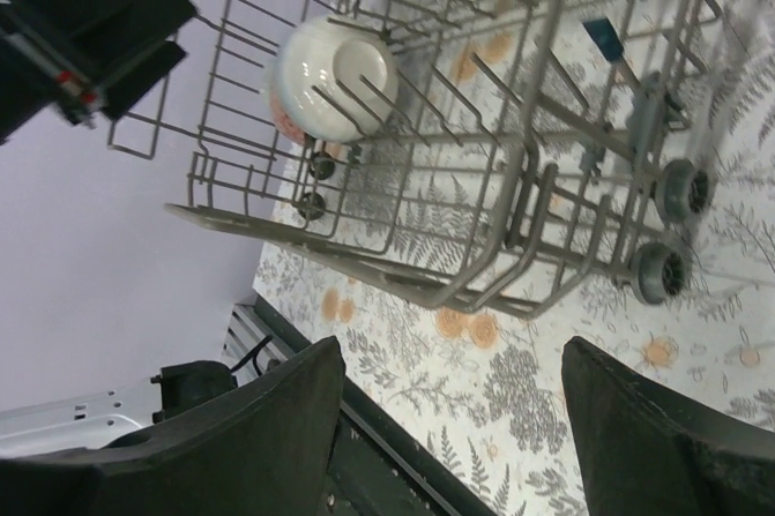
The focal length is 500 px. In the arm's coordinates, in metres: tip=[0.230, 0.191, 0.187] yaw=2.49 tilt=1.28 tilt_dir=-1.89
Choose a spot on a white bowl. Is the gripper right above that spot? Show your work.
White bowl: at (332, 52)
Going straight down, the gripper lands at: (707, 374)
Error right in the image ≈ -0.228 m
Error up in the image ≈ 0.281 m
Image right, in the arm's axes = (cos(yaw), sin(yaw)) = (cos(2.49), sin(2.49)) = (-0.795, 0.606)
Image up, in the arm's axes = (-sin(yaw), cos(yaw)) = (-0.606, -0.795)
Move = error right × image right + error up × image up = -0.228 × (-0.795, 0.606) + 0.281 × (-0.606, -0.795) = (0.011, -0.362) m
Goal = tip + move = (0.230, 0.191) + (0.011, -0.362) = (0.241, -0.171) m
Distance to move = √(0.011² + (-0.362)²) = 0.362 m
Lined up (within 0.02 m)? 0.362 ≥ 0.02, so no
